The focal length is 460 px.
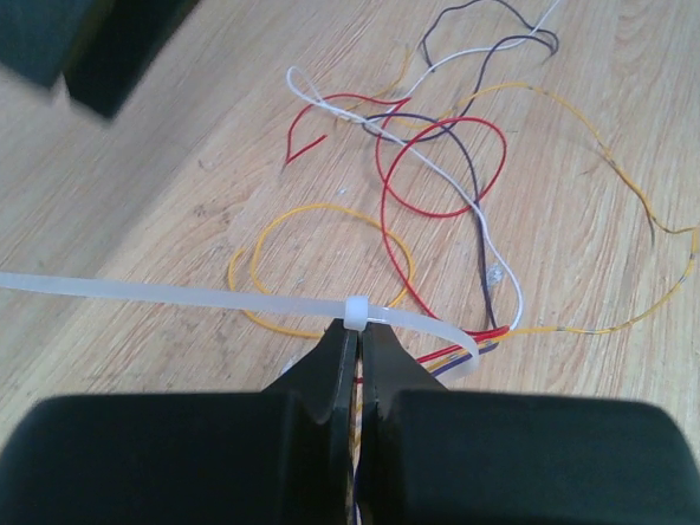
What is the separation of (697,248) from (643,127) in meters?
0.098

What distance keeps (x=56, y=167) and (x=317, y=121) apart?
0.641 ft

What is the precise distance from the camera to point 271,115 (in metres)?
0.347

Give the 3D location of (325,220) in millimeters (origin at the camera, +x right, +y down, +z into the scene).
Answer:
(-14, -25, 280)

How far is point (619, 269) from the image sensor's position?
0.236 metres

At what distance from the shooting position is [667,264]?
9.21 inches

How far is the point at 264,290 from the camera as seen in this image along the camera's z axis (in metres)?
0.256

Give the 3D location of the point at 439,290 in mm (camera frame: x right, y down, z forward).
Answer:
(47, 15, 242)

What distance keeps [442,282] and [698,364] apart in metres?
0.121

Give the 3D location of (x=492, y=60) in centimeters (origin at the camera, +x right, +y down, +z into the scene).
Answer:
(10.9, -15.4, 35.2)

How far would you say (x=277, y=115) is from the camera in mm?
346

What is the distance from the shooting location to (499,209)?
10.56 inches

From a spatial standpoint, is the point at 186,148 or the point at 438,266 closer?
the point at 438,266

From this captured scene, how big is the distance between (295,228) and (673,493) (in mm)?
258

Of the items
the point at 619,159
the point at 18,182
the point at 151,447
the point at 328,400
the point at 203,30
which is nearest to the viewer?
the point at 151,447

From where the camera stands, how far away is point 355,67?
369 mm

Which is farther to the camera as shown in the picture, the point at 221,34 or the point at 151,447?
the point at 221,34

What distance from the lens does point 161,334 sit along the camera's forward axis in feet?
0.814

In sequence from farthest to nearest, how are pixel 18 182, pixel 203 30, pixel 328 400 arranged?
pixel 203 30
pixel 18 182
pixel 328 400

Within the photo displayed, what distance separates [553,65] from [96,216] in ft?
1.117

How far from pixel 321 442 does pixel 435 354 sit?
185mm

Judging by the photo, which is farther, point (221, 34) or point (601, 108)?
point (221, 34)

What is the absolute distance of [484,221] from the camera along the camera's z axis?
10.43 inches
